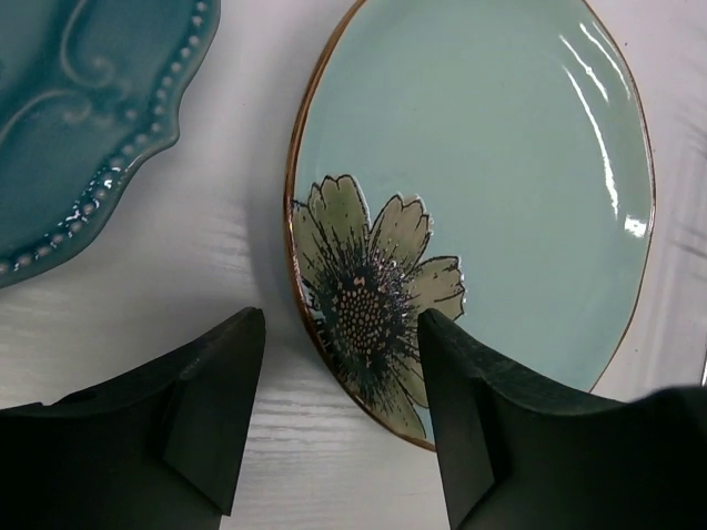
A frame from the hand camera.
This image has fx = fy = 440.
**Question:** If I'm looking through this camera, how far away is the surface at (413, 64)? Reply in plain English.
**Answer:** The distance between the camera and the surface at (413, 64) comes out to 17.4 cm.

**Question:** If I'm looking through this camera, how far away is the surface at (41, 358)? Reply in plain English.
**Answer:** The z-distance from the camera to the surface at (41, 358) is 12.3 cm.

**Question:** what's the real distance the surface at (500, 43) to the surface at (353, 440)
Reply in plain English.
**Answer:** The surface at (500, 43) and the surface at (353, 440) are 18.3 cm apart.

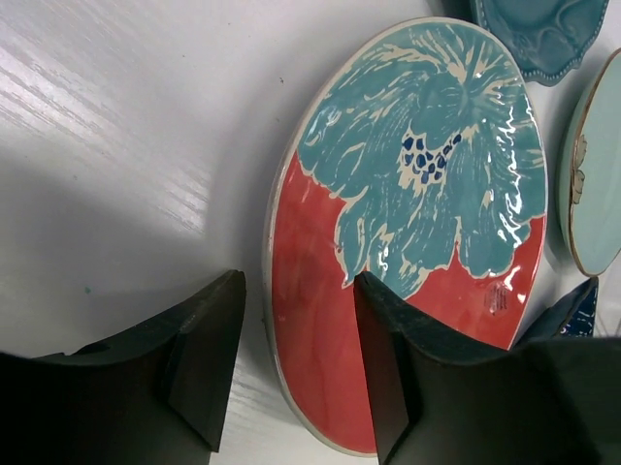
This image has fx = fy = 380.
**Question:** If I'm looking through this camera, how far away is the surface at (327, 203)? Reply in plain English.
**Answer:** The distance between the camera and the surface at (327, 203) comes out to 15.4 cm.

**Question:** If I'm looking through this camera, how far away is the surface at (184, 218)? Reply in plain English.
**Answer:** The z-distance from the camera to the surface at (184, 218) is 13.4 cm.

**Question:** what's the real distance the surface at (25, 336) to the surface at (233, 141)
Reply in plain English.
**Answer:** The surface at (25, 336) and the surface at (233, 141) are 9.0 cm apart.

